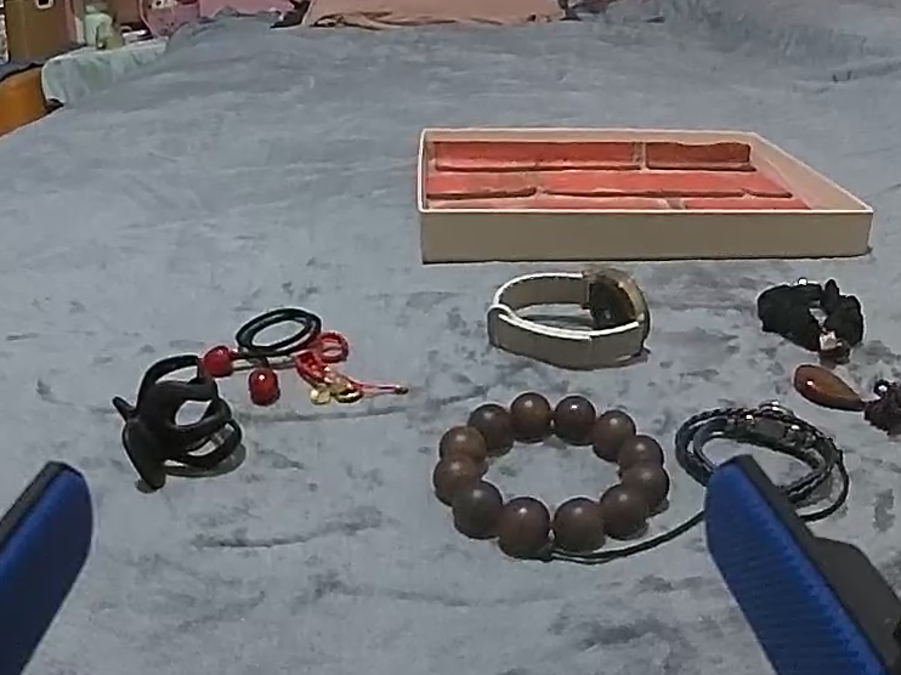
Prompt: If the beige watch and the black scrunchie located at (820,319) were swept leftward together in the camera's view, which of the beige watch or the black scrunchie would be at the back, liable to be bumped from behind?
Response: the black scrunchie

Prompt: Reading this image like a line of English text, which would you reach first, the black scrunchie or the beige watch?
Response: the beige watch

